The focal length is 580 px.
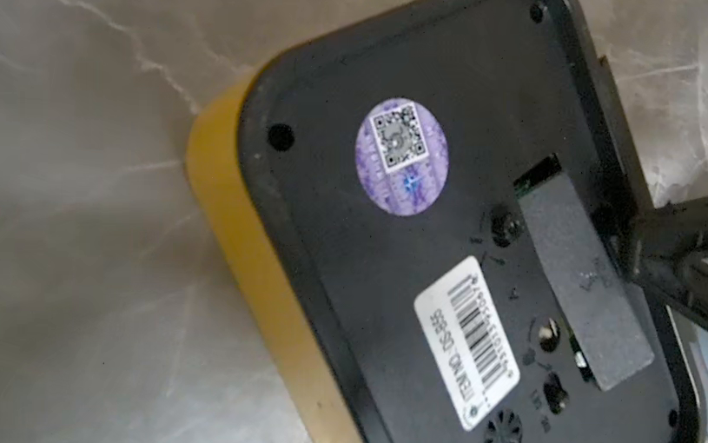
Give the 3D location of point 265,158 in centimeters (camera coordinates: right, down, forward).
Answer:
(-1.5, -1.1, 10.9)

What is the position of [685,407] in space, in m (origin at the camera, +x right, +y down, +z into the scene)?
(0.102, 0.054, 0.170)

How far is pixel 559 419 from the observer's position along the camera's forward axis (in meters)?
0.146

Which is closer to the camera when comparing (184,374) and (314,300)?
(314,300)

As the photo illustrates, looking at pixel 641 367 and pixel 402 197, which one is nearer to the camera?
pixel 402 197

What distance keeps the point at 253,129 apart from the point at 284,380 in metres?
0.065

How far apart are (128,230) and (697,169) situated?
0.223 metres

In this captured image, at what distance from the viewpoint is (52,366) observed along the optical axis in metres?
0.130

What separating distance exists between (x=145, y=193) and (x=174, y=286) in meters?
0.020

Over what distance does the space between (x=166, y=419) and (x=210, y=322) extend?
0.066ft

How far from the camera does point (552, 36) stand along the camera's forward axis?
144mm

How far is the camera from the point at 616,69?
21.0cm

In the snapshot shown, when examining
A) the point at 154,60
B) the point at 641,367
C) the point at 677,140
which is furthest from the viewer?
the point at 677,140

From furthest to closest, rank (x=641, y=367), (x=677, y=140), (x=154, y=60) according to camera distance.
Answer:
1. (x=677, y=140)
2. (x=641, y=367)
3. (x=154, y=60)

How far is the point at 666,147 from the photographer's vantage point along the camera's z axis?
22.5 cm

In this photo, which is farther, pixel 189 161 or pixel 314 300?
pixel 189 161

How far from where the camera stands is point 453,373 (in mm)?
130

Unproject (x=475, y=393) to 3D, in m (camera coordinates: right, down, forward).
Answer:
(0.028, 0.036, 0.133)

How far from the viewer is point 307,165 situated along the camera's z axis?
0.375ft

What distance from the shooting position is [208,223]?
0.468 feet

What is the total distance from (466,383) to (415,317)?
0.020 m

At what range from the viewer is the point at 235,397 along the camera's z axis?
0.147 meters

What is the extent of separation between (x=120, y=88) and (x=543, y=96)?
9.8cm
